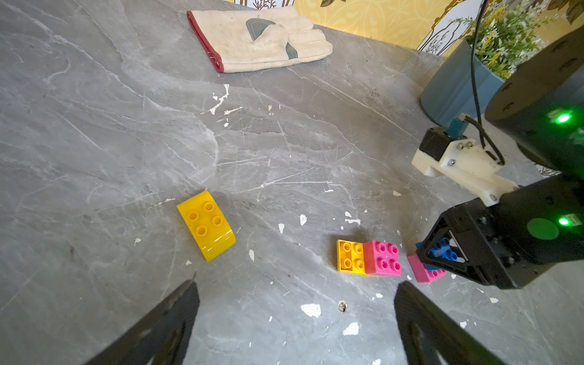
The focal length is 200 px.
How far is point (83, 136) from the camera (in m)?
0.214
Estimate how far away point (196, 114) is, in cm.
26.9
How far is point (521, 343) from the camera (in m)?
0.277
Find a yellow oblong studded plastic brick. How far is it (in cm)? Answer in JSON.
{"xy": [210, 228], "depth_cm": 19.7}
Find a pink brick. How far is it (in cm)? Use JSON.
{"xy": [380, 252], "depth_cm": 21.9}
